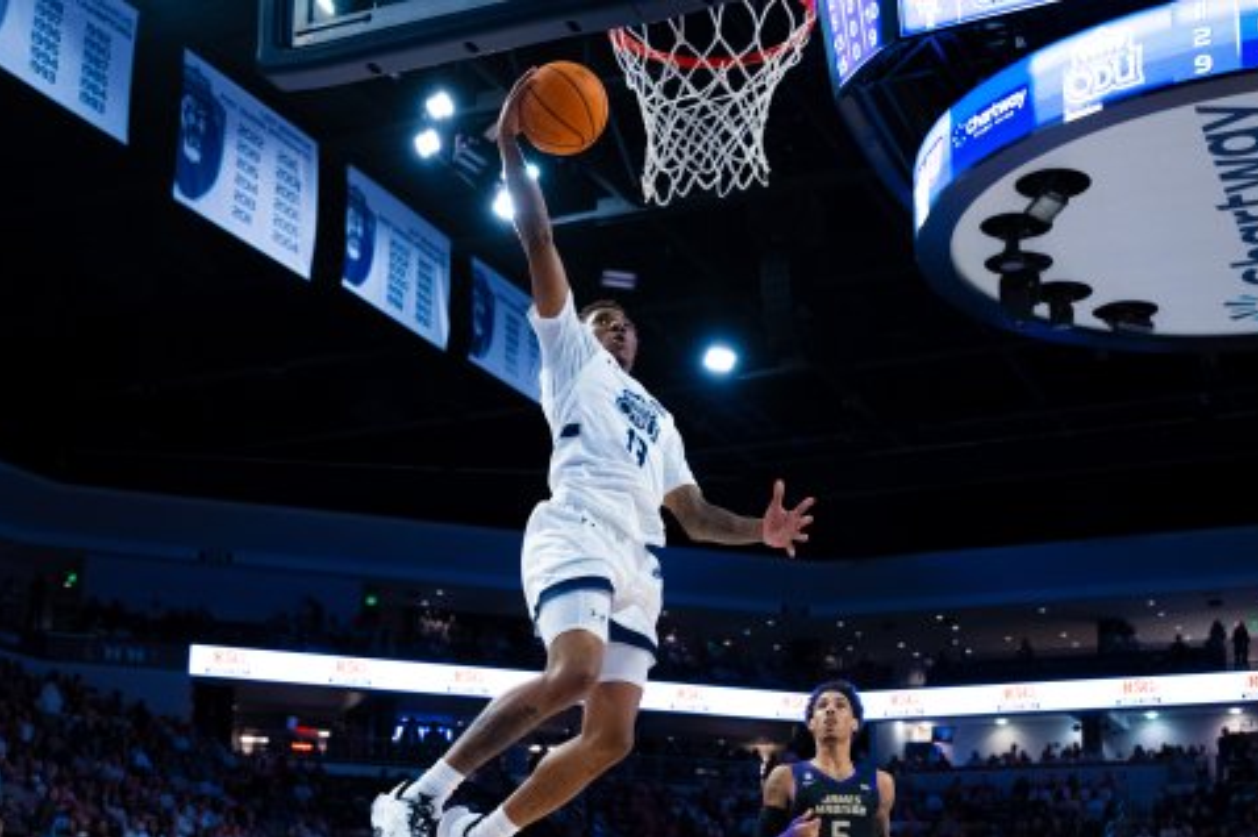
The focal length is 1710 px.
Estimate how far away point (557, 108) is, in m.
5.398
